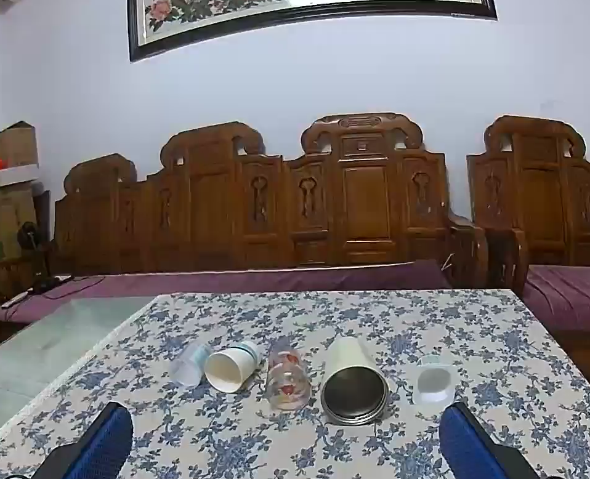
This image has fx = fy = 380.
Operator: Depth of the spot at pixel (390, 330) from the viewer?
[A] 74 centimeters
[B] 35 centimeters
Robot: [A]
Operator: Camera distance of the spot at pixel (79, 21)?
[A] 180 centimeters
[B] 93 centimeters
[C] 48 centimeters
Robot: [A]
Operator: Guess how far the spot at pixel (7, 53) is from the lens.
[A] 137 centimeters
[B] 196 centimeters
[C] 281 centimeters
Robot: [B]
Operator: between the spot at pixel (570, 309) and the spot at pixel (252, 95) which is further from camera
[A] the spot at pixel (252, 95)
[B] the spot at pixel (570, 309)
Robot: [A]
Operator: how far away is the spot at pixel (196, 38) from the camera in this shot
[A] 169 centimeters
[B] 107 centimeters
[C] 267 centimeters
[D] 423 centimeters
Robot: [A]
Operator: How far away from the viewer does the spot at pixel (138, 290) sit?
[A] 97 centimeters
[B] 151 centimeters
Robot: [B]
